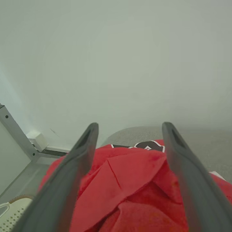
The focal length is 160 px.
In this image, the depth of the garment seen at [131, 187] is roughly 14.7 cm.
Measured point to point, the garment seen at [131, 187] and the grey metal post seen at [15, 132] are 72.5 cm apart.
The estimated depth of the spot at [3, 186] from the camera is 68.1 cm.
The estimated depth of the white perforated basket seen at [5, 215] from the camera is 54.4 cm.
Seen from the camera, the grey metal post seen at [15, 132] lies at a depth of 71.0 cm.
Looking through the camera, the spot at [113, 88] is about 52.1 cm away.
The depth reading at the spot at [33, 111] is 76.0 cm.
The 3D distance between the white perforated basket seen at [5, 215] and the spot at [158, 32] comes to 77.0 cm.
